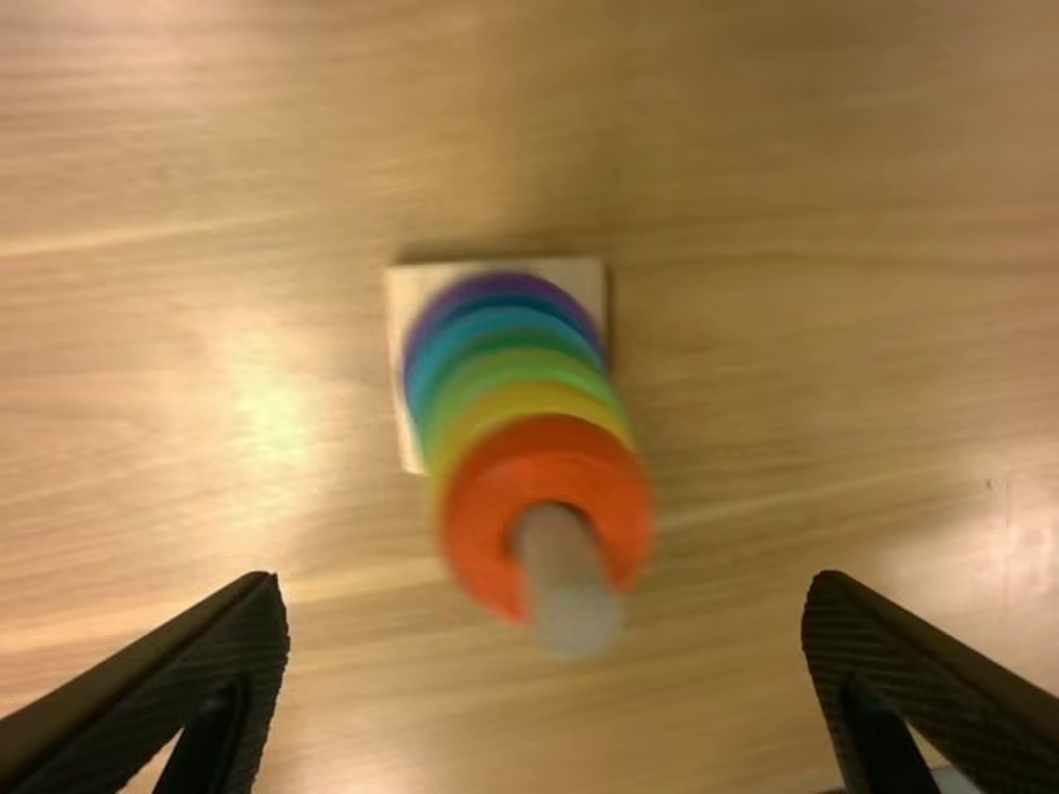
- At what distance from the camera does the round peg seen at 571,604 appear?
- 100 millimetres.
